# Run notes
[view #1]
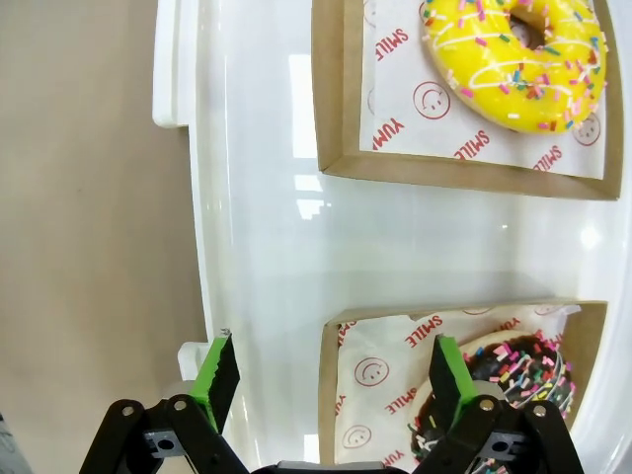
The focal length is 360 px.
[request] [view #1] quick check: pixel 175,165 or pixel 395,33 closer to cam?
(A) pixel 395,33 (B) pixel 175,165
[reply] (A) pixel 395,33
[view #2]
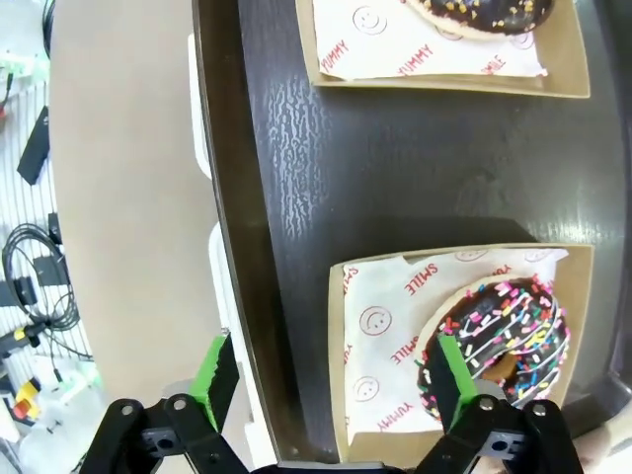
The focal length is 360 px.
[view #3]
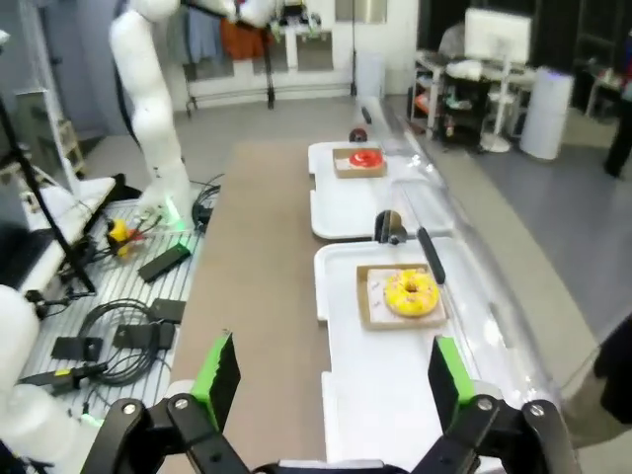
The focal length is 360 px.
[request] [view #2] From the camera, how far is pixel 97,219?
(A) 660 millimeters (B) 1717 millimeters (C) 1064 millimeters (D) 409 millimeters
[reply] (D) 409 millimeters
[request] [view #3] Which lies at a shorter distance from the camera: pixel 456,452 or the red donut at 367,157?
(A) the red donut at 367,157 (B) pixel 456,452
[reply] (B) pixel 456,452
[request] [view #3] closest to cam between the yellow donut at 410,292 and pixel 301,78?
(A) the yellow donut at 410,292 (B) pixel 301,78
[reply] (A) the yellow donut at 410,292
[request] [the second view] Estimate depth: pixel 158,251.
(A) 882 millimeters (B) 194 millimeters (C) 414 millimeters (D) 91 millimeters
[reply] (C) 414 millimeters
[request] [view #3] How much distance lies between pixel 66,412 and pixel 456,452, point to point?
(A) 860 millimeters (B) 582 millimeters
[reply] (B) 582 millimeters
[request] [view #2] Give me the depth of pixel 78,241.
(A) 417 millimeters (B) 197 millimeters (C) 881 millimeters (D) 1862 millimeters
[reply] (A) 417 millimeters
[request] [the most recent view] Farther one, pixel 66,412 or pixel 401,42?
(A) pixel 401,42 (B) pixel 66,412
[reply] (A) pixel 401,42
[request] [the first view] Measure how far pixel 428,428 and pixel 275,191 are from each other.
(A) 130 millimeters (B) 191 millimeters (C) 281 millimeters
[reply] (A) 130 millimeters
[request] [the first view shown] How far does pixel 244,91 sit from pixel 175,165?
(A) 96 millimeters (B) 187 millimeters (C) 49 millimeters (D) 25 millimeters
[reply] (C) 49 millimeters
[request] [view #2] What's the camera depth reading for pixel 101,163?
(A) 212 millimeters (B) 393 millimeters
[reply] (B) 393 millimeters
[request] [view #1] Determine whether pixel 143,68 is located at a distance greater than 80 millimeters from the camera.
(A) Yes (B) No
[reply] (A) Yes
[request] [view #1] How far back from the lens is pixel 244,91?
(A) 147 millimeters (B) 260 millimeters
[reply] (A) 147 millimeters
